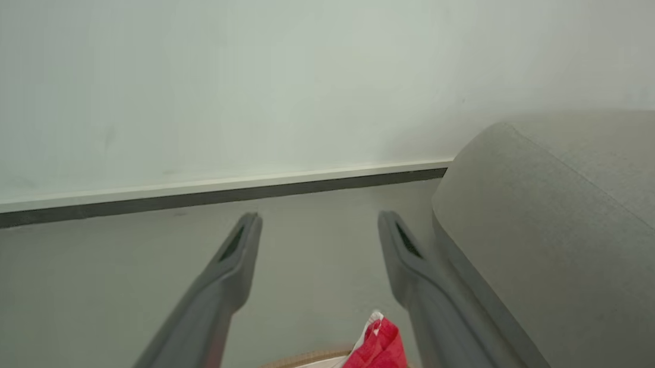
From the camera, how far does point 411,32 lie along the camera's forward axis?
1.736 feet

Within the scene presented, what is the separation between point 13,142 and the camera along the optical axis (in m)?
0.402

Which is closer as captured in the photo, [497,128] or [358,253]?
[497,128]

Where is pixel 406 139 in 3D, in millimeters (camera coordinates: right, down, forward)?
(191, -110, 716)

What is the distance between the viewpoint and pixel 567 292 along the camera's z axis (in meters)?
0.363

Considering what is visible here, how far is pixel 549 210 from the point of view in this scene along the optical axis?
1.253 feet

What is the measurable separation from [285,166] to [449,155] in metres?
0.473

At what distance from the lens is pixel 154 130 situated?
1.563 feet

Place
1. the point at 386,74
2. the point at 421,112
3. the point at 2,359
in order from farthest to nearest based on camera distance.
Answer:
the point at 421,112 → the point at 386,74 → the point at 2,359

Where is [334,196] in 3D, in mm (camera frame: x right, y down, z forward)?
(17, 29, 696)

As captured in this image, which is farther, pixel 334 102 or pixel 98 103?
pixel 334 102

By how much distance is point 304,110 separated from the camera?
21.97 inches

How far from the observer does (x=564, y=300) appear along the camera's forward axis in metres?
0.367

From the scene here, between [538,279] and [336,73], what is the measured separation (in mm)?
446

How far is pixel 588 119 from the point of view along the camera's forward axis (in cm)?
44.4

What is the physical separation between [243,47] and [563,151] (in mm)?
482

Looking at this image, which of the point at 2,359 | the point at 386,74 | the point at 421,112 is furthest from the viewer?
the point at 421,112

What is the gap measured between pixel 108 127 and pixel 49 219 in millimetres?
234

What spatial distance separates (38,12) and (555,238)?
711 mm

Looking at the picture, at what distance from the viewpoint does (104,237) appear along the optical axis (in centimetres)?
50.8

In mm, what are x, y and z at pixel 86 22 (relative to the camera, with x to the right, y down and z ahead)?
(-316, -213, 347)

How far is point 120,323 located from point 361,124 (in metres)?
0.555

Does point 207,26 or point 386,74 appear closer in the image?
point 207,26
